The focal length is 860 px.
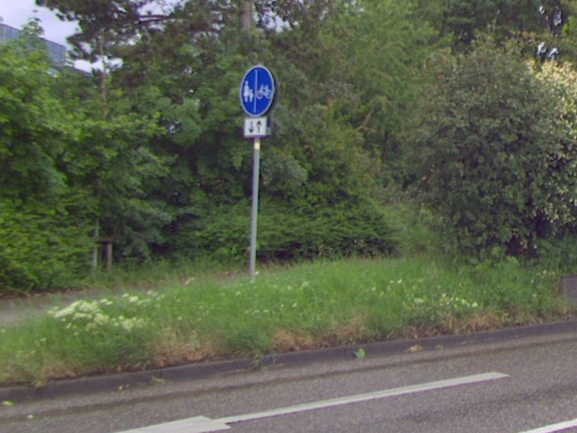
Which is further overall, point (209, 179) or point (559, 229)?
point (209, 179)

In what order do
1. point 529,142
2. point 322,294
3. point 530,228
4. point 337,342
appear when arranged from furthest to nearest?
point 530,228
point 529,142
point 322,294
point 337,342

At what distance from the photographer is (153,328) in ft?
27.2

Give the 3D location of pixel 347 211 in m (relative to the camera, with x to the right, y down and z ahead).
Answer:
(1.45, -0.10, 20.58)

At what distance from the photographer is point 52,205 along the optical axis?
14982 millimetres

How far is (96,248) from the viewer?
16921 millimetres

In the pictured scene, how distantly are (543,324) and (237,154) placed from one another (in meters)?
9.57

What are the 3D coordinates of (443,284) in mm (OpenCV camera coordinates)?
(1995, 839, 10872)

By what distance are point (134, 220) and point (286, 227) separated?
313 centimetres

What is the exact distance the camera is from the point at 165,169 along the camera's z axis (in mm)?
18294

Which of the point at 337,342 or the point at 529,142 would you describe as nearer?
the point at 337,342

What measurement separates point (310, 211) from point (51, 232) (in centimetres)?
677

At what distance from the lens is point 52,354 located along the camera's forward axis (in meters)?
7.90

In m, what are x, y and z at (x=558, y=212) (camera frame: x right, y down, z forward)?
(3.98, -0.05, 12.21)

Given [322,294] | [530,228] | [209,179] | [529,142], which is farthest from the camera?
[209,179]

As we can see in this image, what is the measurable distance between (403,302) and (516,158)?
9.79ft

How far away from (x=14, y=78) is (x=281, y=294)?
6144 mm

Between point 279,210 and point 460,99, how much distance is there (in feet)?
27.3

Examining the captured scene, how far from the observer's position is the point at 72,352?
792cm

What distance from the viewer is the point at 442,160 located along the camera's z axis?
12235mm

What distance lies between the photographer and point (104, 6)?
2238 cm

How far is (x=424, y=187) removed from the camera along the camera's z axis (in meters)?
12.8
